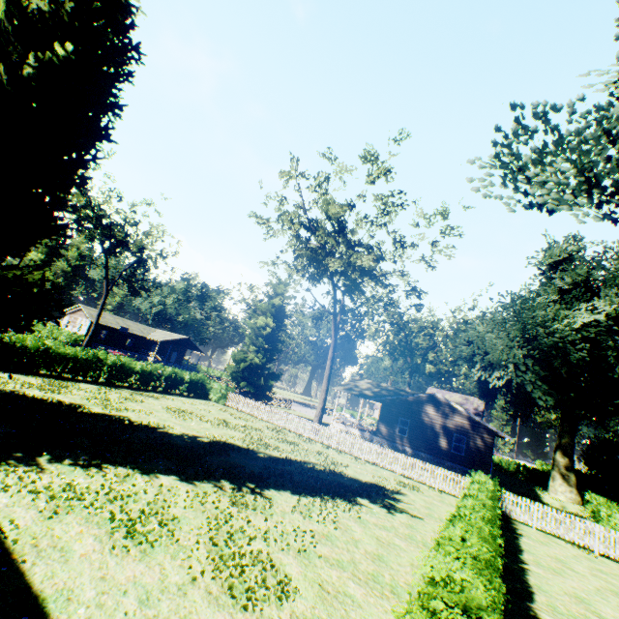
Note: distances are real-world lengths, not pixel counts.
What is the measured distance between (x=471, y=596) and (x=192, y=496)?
7.58m

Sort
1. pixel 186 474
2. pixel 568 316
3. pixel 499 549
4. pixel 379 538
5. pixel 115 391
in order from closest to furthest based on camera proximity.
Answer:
pixel 499 549, pixel 379 538, pixel 186 474, pixel 115 391, pixel 568 316

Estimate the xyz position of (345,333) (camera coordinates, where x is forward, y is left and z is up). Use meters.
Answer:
(31.70, -3.72, -2.43)

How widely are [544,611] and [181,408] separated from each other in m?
20.9

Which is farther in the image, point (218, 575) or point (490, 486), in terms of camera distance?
point (490, 486)

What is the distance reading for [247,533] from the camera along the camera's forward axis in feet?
26.2

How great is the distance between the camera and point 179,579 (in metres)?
5.70

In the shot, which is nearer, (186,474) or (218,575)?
(218,575)

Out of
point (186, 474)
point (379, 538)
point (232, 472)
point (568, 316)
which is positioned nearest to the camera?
point (379, 538)

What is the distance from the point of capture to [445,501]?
17.4 metres

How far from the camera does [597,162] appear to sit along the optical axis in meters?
8.12

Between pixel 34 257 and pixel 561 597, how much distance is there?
9542 cm

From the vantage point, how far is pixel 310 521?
384 inches

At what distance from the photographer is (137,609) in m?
4.82

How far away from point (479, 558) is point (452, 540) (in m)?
0.53

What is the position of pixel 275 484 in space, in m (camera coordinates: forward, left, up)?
(12.21, 1.35, -6.89)

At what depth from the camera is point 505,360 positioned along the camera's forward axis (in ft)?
108

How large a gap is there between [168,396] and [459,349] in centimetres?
3024

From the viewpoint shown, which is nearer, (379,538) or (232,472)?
(379,538)

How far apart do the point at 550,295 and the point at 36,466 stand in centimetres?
4068

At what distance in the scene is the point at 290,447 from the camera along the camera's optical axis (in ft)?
65.3

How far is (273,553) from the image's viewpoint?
7.41 meters

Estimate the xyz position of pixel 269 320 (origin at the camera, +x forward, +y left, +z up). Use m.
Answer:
(36.78, 4.77, -1.32)
